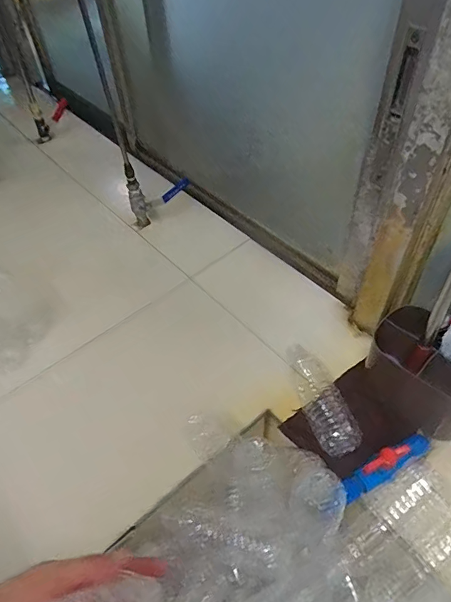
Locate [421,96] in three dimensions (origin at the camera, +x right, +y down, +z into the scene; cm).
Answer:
(20.3, -21.1, 43.8)

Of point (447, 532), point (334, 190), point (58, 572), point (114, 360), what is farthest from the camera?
point (334, 190)

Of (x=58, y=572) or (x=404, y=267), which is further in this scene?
(x=404, y=267)

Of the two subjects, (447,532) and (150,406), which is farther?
(150,406)

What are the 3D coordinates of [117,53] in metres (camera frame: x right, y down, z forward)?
(-0.233, -0.532, 0.912)

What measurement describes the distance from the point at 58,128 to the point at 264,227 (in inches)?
27.30

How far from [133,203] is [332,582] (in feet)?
2.363

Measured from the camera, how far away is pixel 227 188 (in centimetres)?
87.8

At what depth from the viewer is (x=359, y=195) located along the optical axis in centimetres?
60.8

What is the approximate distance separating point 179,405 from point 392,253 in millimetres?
449

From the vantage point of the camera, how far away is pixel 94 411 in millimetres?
750

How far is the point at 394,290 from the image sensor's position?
613 mm

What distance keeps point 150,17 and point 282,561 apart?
0.977 metres

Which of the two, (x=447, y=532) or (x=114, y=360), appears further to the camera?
(x=114, y=360)

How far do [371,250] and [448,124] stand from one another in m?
0.220

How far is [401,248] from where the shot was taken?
56.2 cm

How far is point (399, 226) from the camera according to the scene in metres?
0.544

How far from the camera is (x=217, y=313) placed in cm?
78.6

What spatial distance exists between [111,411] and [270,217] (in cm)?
52.0

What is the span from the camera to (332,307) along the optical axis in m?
0.742

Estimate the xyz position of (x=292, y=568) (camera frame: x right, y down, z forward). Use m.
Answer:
(0.081, 0.324, 0.514)

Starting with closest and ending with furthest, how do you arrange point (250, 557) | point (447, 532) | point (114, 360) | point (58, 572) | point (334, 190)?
point (58, 572) → point (447, 532) → point (250, 557) → point (114, 360) → point (334, 190)

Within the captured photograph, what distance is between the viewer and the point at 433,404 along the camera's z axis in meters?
0.578
